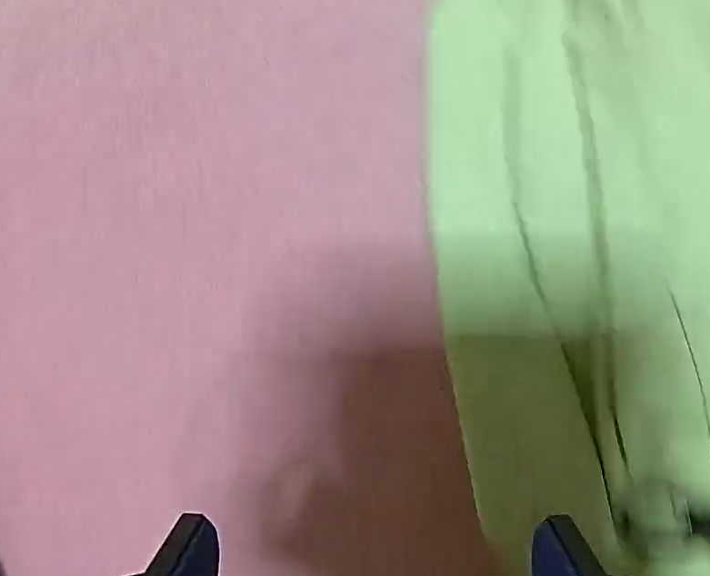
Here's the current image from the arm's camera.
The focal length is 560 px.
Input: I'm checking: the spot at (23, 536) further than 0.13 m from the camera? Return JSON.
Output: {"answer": true}
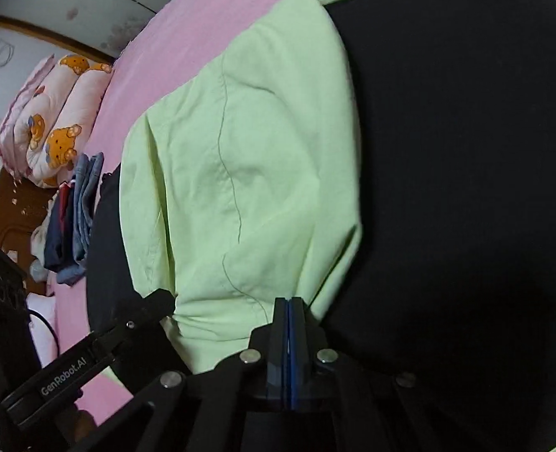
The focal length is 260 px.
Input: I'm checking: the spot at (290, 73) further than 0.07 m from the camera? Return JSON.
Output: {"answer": true}
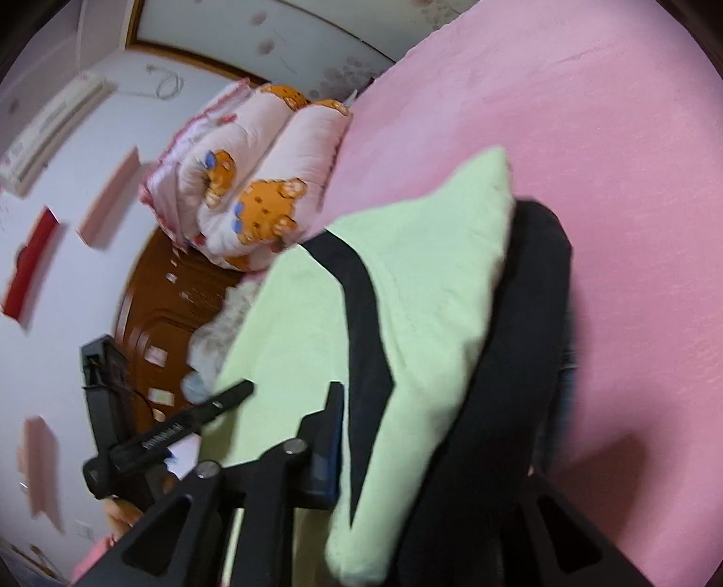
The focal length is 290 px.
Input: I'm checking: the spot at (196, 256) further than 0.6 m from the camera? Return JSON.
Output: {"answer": true}
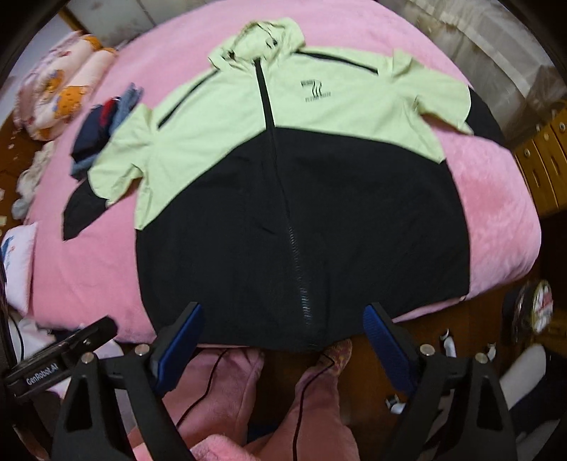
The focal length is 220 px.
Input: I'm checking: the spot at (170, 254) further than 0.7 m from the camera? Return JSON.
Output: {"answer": false}
